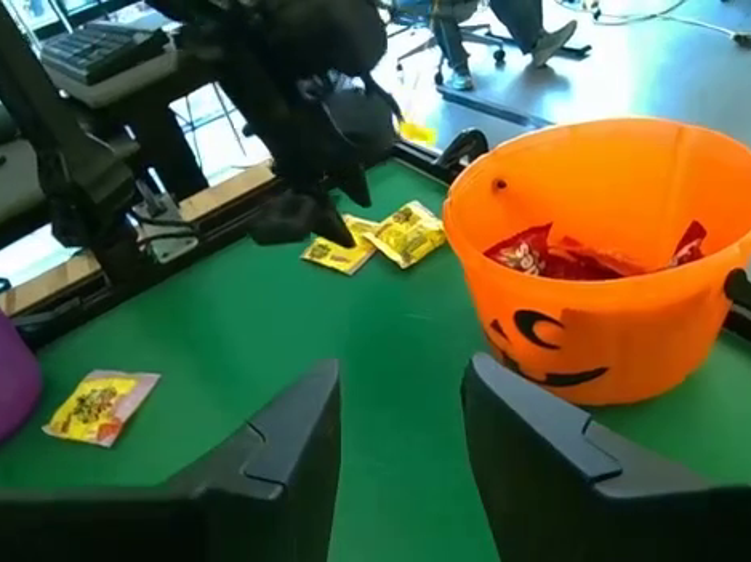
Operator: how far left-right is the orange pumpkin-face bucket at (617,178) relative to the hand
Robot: 17.6 cm right
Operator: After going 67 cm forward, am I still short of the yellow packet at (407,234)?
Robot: no
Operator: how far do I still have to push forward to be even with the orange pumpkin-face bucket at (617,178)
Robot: 28.0 cm
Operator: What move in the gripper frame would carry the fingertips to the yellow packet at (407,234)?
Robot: 4.0 cm right; 8.2 cm down; 43.1 cm forward
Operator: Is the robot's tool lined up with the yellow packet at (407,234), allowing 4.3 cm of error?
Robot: no
